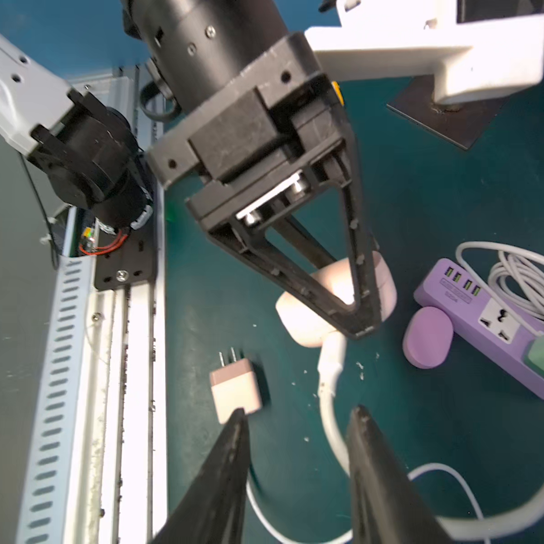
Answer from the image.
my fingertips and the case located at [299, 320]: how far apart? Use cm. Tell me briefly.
Distance is 6.3 centimeters.
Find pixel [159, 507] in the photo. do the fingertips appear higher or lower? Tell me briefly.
In the photo, the fingertips appear higher than pixel [159, 507].
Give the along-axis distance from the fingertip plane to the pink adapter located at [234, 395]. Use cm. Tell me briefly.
Something like 14.5 centimeters.
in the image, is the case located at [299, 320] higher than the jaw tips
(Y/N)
Y.
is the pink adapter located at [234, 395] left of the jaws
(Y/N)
Y
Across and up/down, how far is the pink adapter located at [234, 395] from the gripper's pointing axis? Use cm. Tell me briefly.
The gripper should go 5.9 centimeters left and 16.0 centimeters down.
